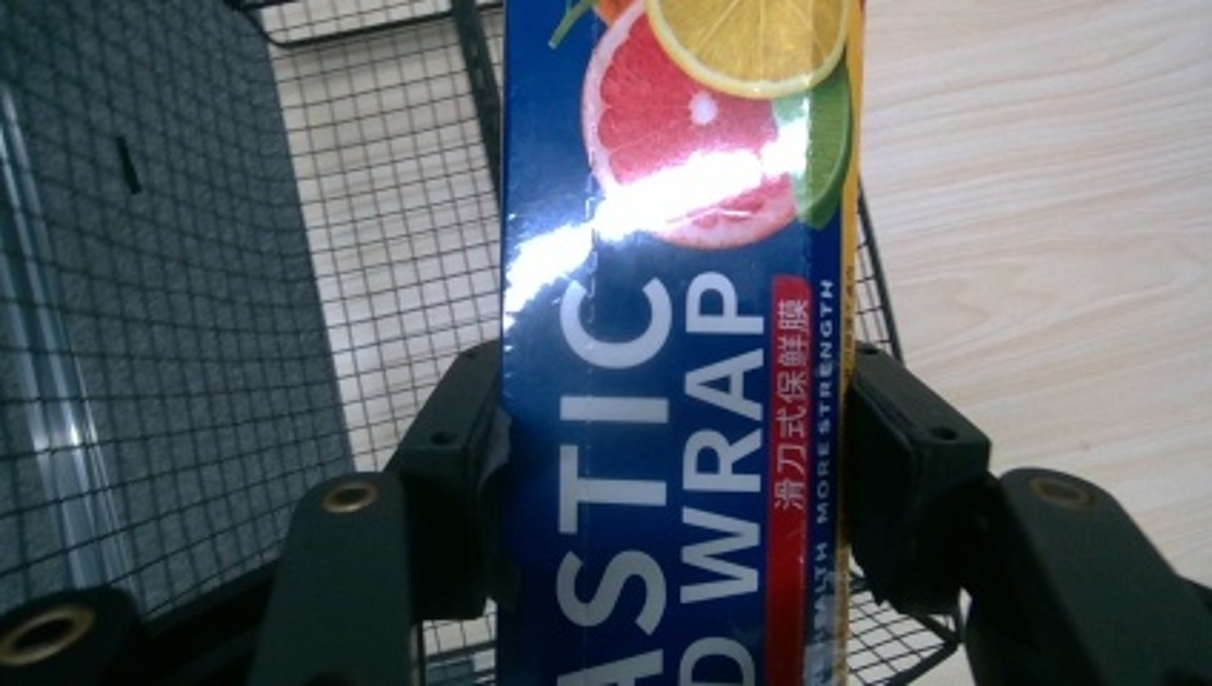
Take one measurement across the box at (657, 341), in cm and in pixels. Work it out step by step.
True span ≈ 4.5 cm
Edges: (502, 338), (847, 346)
Span in the image = √((847 − 502)² + (346 − 338)²) = 345 px
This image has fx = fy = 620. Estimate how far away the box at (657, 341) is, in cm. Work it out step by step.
Depth = focal length × true span / span in the image = 620 × 4.5 / 345 = 8.1 cm
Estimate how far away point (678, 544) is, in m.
0.080
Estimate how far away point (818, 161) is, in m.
0.080
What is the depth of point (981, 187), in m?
0.363
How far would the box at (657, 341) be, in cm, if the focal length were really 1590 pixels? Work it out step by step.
Depth = focal length × true span / span in the image = 1590 × 4.5 / 345 = 20.7 cm
